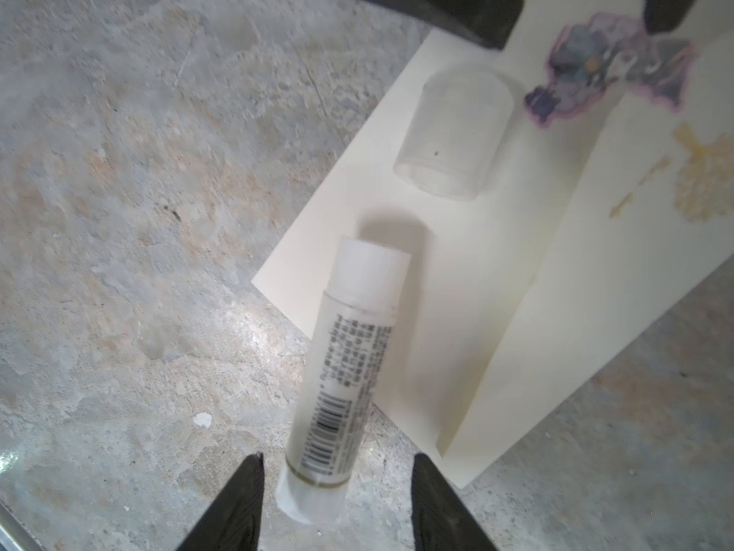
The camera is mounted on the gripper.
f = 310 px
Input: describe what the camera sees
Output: A white glue stick with its translucent cap off sits by a folded floral-decorated paper on a mottled grey surface, with dark gripper fingers at the edge.
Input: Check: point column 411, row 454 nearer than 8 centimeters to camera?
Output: No.
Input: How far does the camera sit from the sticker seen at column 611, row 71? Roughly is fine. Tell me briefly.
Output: Around 11 centimeters.
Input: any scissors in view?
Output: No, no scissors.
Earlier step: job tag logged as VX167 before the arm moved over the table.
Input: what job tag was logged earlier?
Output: The logged job tag was VX167.
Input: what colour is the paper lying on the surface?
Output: The paper is off-white.
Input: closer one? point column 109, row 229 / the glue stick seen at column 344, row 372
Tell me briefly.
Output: Should be the glue stick seen at column 344, row 372.
